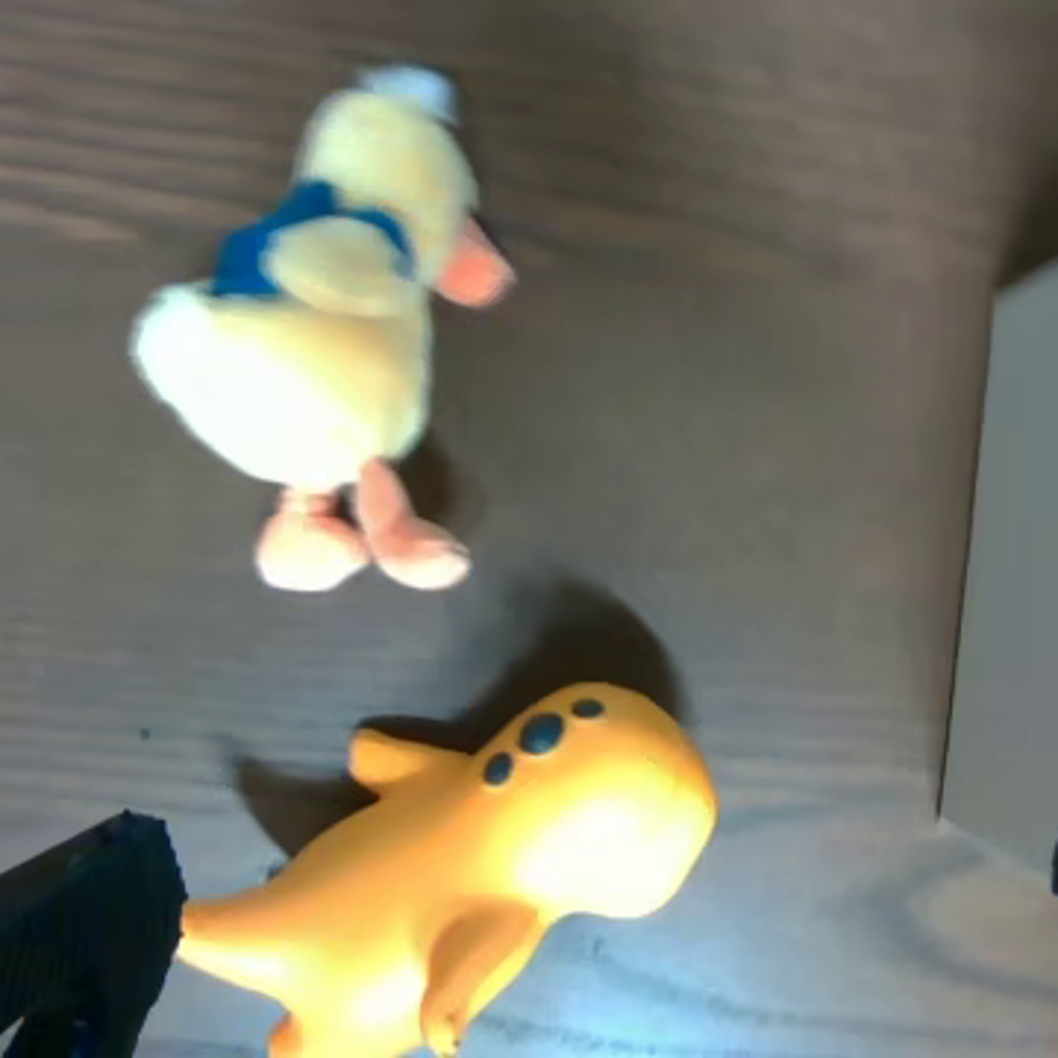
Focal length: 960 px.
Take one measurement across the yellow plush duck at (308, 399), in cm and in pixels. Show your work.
Actual size ≈ 14.4 cm
Opposite edges: (281, 585), (353, 90)
Size in pixels = √((353 - 281)² + (585 - 90)²) = 500 px
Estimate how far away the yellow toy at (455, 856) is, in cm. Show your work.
Actual size ≈ 12.5 cm
Opposite edges: (264, 993), (659, 712)
Size in pixels = √((659 - 264)² + (993 - 712)²) = 485 px
Distance = focal length · actual size / size in pixels = 960 · 12.5 / 485 = 24.7 cm
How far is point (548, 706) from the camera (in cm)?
26.8
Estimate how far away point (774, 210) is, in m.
0.331
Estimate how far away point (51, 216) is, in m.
0.298
